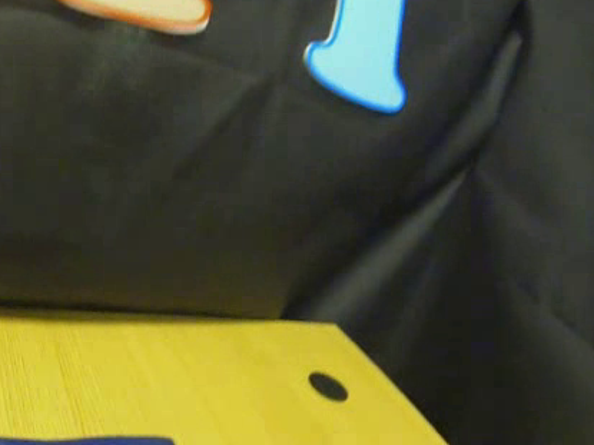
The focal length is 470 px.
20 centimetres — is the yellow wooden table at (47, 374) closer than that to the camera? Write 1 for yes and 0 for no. 0
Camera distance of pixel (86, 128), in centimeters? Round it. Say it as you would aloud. Thirty-four centimetres.
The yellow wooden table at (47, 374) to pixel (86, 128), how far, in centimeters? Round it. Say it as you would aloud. Twenty-four centimetres.
